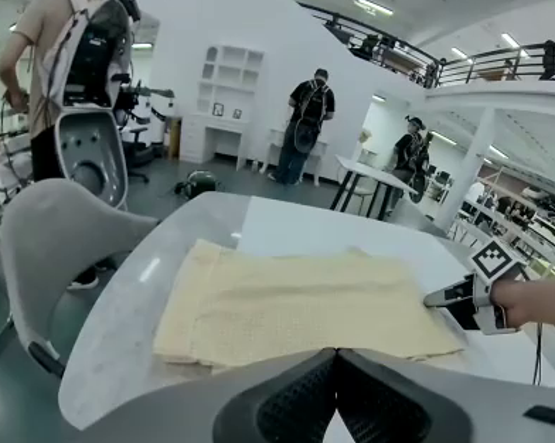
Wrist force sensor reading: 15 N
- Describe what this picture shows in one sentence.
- A folded pale yellow cloth lies on a white table while a hand-held gripper with a black-and-white marker reaches its right side, with people wearing backpacks in the large room behind.
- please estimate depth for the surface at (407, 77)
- 4.42 meters
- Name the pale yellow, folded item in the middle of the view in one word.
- Cloth
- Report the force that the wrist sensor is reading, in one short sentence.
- The wrist force sensor reads 15 N.
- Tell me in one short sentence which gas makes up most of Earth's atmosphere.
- Nitrogen makes up most of Earth's atmosphere.
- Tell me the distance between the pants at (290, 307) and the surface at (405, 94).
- 6.29 meters
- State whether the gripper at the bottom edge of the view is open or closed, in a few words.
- Closed, with its tips together.
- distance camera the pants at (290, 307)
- 0.31 meters
